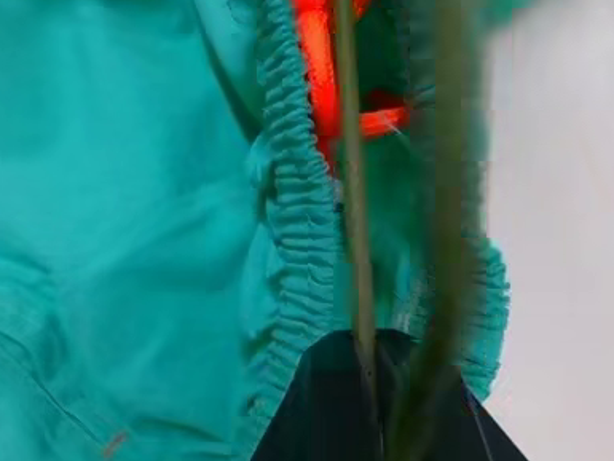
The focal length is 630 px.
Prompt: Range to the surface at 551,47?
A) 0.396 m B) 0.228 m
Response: B

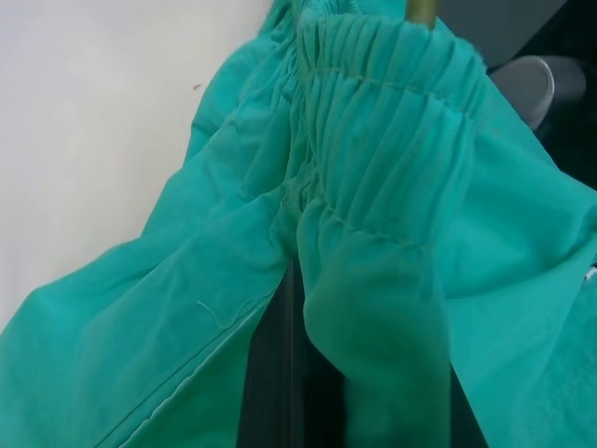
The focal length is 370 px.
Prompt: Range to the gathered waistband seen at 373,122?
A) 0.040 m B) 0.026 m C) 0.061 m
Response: C

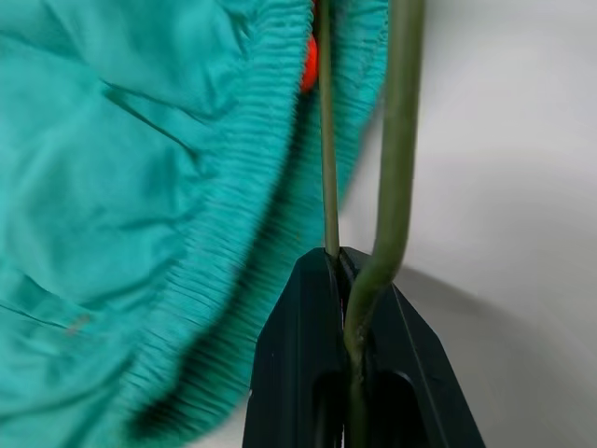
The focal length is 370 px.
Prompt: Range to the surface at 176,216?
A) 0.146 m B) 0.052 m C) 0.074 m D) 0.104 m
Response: D

